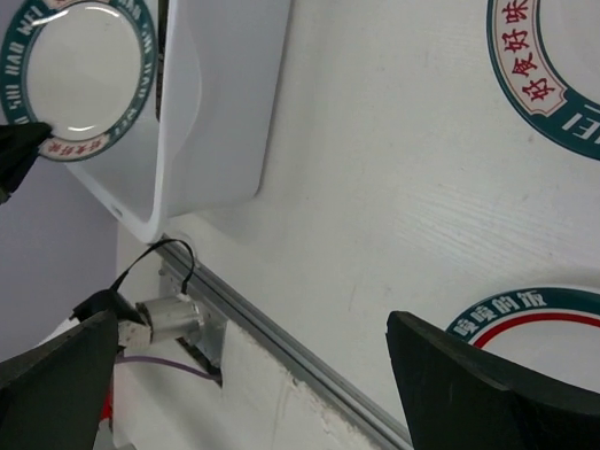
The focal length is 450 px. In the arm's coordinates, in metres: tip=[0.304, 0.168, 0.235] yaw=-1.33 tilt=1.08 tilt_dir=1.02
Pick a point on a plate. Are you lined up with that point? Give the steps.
Plate: at (78, 52)
Spot straight below the gripper: (549, 246)
Gap right in the picture: about -0.402 m
Gap up in the picture: about 0.181 m
Picture right, in the arm's axes = (cos(yaw), sin(yaw)) = (cos(-1.33), sin(-1.33)) = (0.238, -0.971)
Picture up, in the arm's axes = (-sin(yaw), cos(yaw)) = (0.971, 0.238)
Move = gap right * picture right + gap up * picture up = -0.402 * (0.238, -0.971) + 0.181 * (0.971, 0.238) = (0.080, 0.433) m
New position = tip + move = (0.304, 0.168) + (0.080, 0.433) = (0.384, 0.601) m
Distance to move = sqrt(0.080^2 + 0.433^2) = 0.440 m
Lined up (within 0.02 m)? 0.440 >= 0.02, so no
